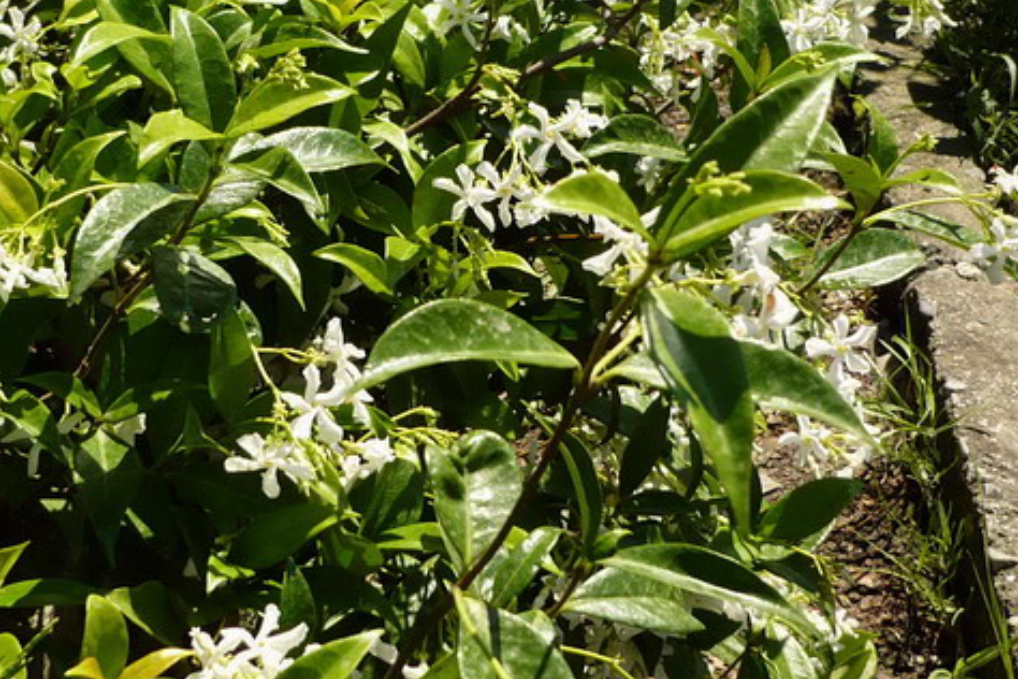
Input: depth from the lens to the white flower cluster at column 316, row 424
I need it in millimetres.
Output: The camera is 786 mm from the white flower cluster at column 316, row 424.
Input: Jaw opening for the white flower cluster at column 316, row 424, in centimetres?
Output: roughly 4.2 cm
